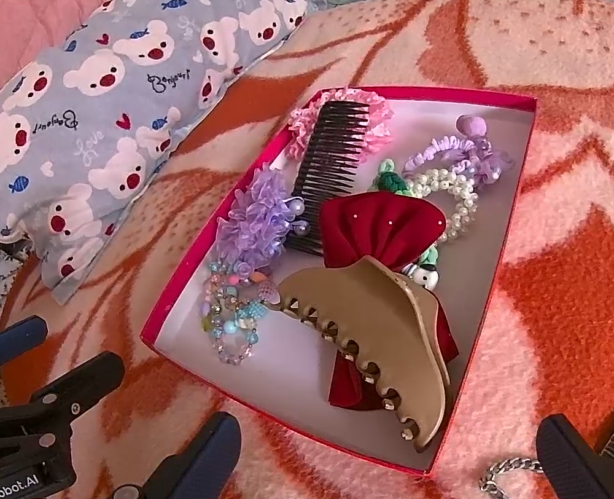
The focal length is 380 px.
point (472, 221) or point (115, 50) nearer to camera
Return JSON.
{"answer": "point (472, 221)"}
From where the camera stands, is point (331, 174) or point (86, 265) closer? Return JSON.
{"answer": "point (331, 174)"}
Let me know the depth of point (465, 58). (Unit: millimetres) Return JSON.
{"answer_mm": 340}
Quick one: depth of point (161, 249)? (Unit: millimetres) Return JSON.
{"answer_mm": 351}
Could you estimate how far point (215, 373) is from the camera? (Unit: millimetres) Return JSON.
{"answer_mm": 234}
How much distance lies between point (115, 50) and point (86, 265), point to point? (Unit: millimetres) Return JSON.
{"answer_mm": 257}
